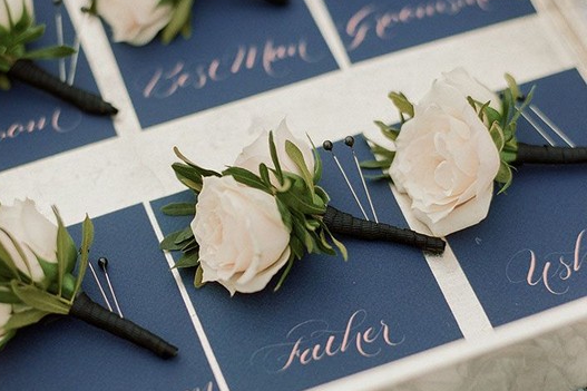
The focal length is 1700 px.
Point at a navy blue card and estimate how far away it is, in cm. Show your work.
Position in the image: (325, 309)
Endpoints: (214, 351), (428, 269)
Apparent span = √((428 - 214)² + (351 - 269)²) = 229 px
True span ≈ 9.0 cm
Depth = focal length · true span / apparent span = 1700 · 9.0 / 229 = 66.8 cm
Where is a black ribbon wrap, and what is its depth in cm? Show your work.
Position in the image: (379, 232)
Endpoints: (323, 218), (444, 247)
Apparent span = √((444 - 323)² + (247 - 218)²) = 124 px
True span ≈ 5.0 cm
Depth = focal length · true span / apparent span = 1700 · 5.0 / 124 = 68.5 cm
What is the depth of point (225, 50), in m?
0.74
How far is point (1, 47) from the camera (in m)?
0.72
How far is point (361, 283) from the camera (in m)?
0.68
